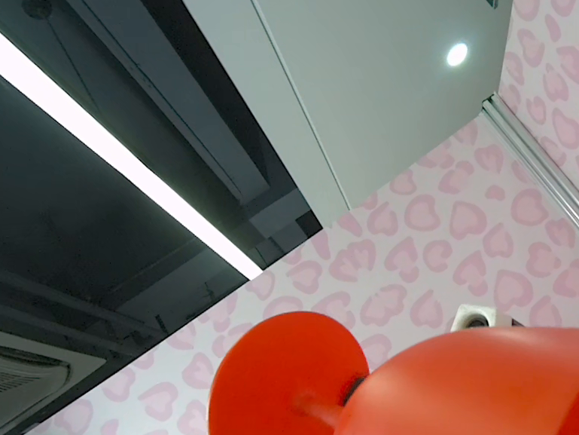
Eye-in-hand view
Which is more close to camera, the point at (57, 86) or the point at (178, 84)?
the point at (57, 86)
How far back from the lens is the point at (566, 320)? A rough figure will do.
0.8 meters
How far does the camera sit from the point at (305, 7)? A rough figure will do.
2.1 meters
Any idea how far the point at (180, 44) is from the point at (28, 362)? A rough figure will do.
1.6 meters
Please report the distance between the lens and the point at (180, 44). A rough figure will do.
2.6 meters
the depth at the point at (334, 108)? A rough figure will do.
2.5 meters
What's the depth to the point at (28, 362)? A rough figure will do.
2.9 meters
